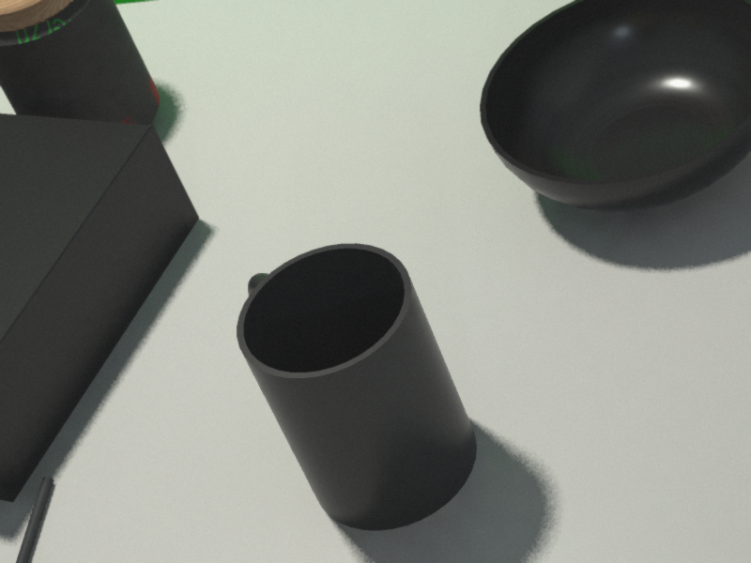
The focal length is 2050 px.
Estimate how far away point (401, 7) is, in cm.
115.5
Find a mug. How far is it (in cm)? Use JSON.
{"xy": [369, 408], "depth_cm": 83.5}
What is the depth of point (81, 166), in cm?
102.5
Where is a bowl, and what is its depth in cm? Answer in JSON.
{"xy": [623, 100], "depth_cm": 103.1}
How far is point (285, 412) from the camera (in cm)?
84.7
